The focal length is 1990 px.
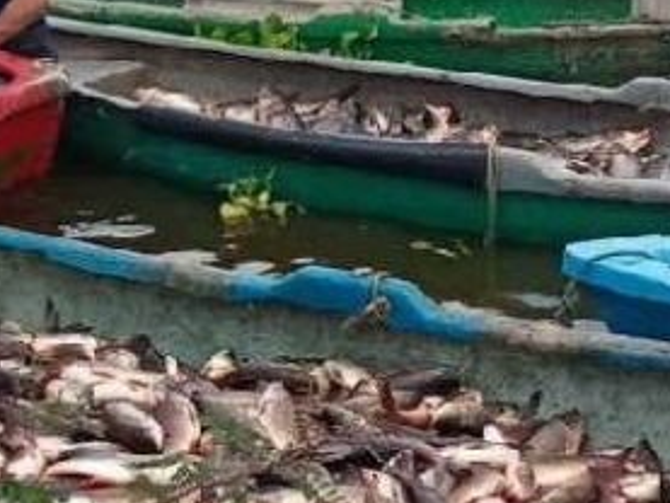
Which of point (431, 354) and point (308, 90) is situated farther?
point (308, 90)

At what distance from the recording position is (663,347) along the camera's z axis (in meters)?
5.93

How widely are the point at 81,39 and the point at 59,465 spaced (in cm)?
599

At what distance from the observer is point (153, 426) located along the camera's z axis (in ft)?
18.4

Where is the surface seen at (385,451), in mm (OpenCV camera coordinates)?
(140, 557, 5594)

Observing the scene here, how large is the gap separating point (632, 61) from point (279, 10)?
2.39 meters

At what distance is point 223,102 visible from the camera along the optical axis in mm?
10751

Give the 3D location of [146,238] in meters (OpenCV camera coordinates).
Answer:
(-0.96, -0.07, 10.07)

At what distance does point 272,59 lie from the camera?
10.7m

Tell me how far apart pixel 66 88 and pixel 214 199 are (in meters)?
1.06

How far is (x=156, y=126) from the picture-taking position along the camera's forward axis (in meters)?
10.0

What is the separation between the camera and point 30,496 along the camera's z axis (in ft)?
15.4

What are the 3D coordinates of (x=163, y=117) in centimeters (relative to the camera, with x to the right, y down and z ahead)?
(-86, -68, 997)

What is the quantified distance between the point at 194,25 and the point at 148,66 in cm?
150

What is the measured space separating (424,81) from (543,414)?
14.5ft

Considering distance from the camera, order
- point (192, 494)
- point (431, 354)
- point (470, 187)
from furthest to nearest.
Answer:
point (470, 187), point (431, 354), point (192, 494)

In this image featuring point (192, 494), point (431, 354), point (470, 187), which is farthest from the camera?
point (470, 187)

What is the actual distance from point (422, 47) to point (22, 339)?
5818mm

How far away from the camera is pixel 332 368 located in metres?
6.20

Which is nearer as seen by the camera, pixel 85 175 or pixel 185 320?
pixel 185 320

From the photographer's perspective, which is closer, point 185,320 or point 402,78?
point 185,320

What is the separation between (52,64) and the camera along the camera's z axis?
31.4ft

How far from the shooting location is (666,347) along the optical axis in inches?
234
